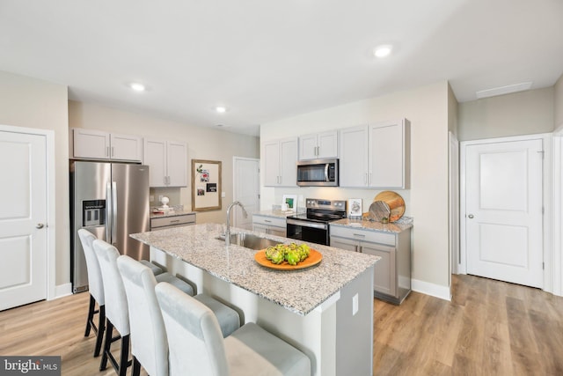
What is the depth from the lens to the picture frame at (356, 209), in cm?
383.0
